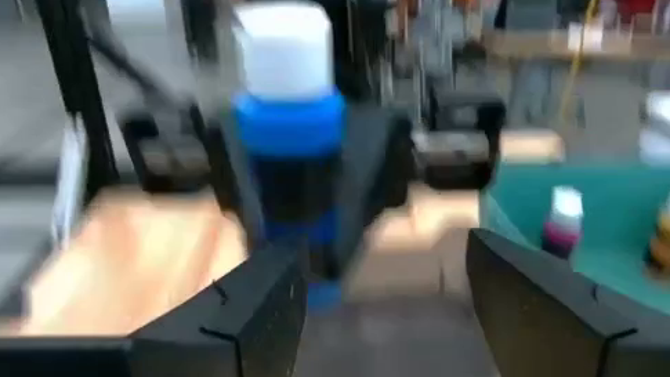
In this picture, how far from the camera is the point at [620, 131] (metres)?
Approximately 2.97 m.
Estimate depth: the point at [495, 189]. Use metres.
About 0.47 m from the camera.
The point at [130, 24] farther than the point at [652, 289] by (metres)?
Estimated 4.00 m.
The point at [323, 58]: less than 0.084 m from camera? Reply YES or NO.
NO
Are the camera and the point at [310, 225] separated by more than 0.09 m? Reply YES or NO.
YES
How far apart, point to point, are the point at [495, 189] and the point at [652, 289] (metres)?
0.20 m or so.
